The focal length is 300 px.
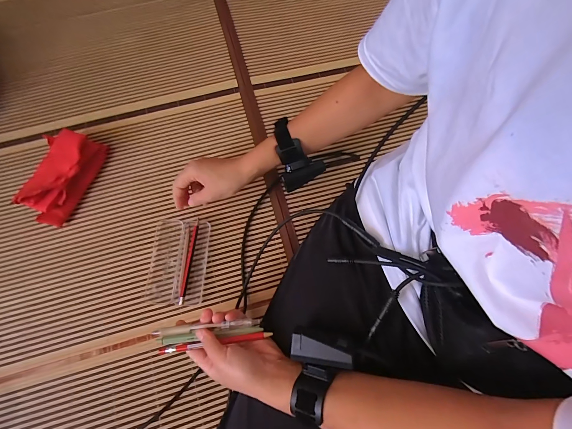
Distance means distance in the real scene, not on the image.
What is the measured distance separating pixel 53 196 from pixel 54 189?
12 millimetres

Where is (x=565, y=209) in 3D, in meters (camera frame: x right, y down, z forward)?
(0.176, -0.003, 0.187)

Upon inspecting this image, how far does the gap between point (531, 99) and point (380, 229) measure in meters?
0.217

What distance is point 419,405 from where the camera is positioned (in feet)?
0.891

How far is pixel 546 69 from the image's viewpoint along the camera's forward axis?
0.166 m

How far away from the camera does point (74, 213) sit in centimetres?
50.7

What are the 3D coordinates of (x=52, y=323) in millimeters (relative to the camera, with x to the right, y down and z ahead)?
(-355, 166, 453)

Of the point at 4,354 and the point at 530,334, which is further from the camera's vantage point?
the point at 4,354

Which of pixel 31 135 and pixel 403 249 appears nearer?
pixel 403 249

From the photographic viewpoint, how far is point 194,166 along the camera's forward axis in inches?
16.97

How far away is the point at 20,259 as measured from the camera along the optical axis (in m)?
0.495

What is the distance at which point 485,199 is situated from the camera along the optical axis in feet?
0.698

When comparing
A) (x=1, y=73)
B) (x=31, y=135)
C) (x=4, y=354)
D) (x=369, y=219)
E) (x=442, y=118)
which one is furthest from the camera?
(x=1, y=73)

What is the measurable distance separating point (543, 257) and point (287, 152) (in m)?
0.305

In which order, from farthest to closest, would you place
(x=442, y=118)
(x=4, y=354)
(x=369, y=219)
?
(x=4, y=354)
(x=369, y=219)
(x=442, y=118)

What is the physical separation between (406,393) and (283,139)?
0.335 metres

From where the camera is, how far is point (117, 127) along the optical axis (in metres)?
0.553

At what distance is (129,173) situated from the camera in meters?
0.532

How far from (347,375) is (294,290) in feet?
0.386

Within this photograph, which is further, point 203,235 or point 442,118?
point 203,235

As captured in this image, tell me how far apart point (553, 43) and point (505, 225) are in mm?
117

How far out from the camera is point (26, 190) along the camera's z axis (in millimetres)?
462

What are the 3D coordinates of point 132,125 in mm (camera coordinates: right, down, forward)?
(-286, -165, 554)
